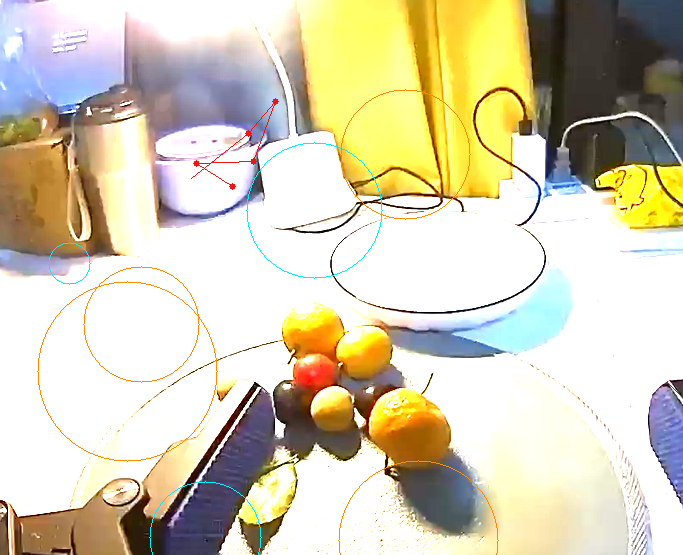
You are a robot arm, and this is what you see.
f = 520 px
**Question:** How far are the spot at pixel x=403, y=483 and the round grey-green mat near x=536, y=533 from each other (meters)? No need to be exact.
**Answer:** 0.07 metres

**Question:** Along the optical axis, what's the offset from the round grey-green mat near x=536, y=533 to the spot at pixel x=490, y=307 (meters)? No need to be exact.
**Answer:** 0.13 metres

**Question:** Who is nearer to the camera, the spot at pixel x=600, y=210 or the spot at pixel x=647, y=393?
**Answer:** The spot at pixel x=647, y=393

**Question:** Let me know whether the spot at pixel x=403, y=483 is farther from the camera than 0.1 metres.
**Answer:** Yes

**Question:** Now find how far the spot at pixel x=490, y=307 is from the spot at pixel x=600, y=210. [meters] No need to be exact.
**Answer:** 0.23 metres

